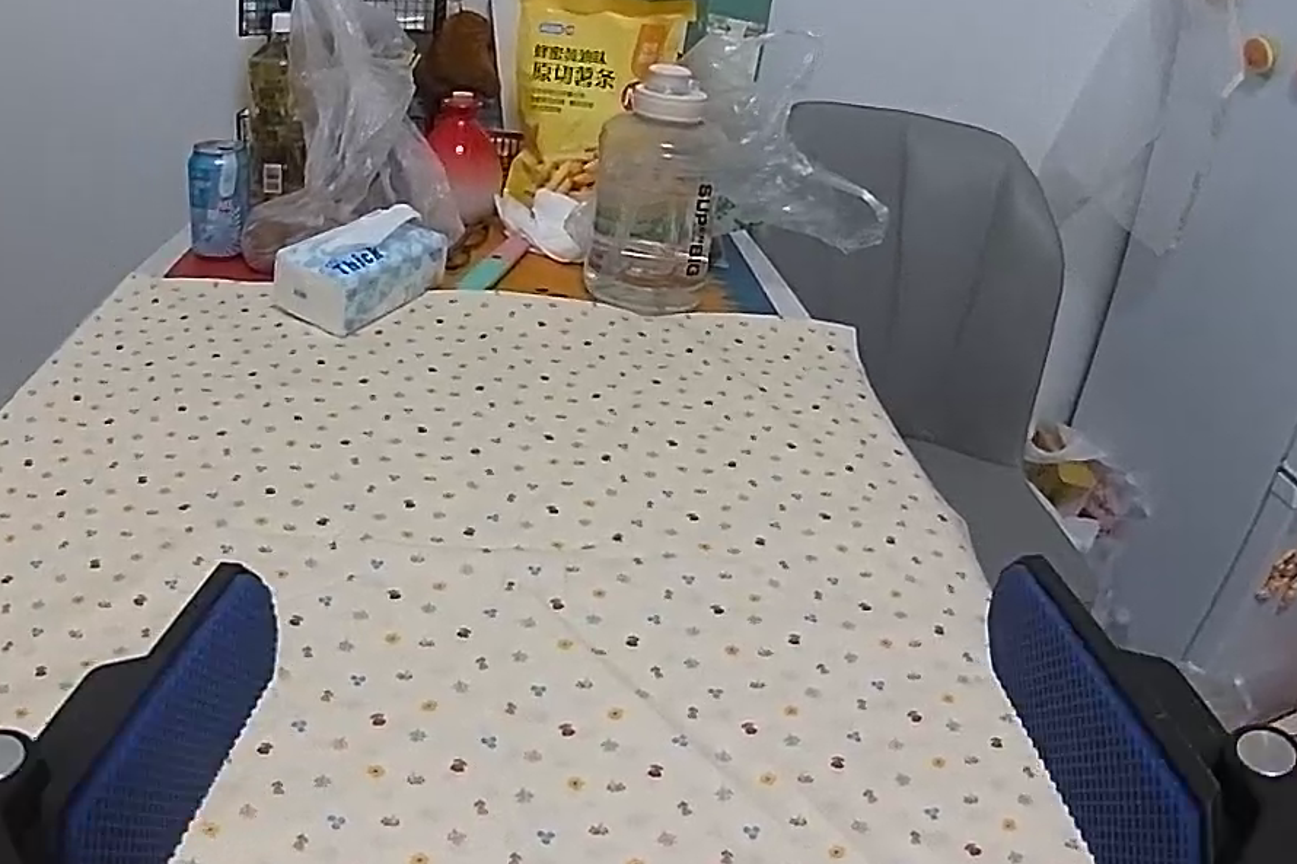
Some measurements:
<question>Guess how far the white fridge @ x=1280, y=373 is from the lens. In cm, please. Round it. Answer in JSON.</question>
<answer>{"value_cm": 103}</answer>
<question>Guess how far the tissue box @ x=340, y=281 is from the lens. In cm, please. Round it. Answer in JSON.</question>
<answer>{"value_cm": 71}</answer>
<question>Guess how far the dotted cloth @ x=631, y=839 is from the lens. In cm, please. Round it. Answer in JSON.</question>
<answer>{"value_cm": 34}</answer>
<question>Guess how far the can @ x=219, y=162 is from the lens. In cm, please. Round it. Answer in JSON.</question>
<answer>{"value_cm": 82}</answer>
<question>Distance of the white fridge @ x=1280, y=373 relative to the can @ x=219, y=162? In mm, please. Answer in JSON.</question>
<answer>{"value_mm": 1368}</answer>
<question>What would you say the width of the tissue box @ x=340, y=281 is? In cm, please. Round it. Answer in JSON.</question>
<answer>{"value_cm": 8}</answer>
